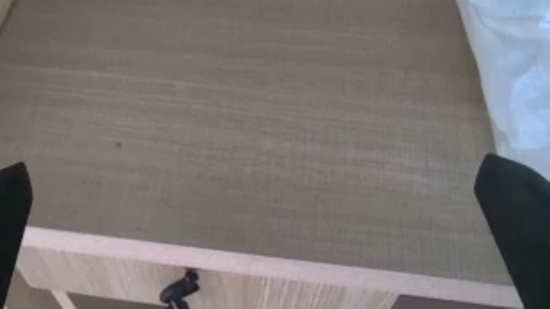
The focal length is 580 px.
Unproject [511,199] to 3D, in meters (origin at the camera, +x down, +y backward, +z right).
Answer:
(0.009, -0.120, 0.046)

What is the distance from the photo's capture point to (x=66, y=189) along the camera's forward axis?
0.370m

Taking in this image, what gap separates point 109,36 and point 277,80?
139 millimetres

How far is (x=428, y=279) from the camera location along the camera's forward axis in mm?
361

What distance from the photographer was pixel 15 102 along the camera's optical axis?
409 millimetres

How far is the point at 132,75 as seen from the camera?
43.3 cm

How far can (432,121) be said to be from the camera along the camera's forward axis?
431mm

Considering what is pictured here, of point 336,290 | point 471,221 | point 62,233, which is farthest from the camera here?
point 336,290

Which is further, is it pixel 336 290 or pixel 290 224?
pixel 336 290

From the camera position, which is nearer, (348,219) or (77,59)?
(348,219)

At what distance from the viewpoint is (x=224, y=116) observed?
418 mm

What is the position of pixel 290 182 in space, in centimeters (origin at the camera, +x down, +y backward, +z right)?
(1.9, -38.9, 0.9)

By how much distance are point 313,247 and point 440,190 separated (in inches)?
3.84

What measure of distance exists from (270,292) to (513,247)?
1.094ft

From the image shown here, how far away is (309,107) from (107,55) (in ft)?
0.527

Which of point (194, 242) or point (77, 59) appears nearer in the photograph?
point (194, 242)

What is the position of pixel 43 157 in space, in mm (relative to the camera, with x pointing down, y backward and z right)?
(2, -383, -160)

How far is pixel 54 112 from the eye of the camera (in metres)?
0.406

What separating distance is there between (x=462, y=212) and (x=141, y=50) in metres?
0.261

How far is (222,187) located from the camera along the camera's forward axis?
382mm

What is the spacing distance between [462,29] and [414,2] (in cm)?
4.5

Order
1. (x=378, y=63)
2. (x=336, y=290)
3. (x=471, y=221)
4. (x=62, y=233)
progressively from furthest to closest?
(x=378, y=63)
(x=336, y=290)
(x=471, y=221)
(x=62, y=233)

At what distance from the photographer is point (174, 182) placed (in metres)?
0.380
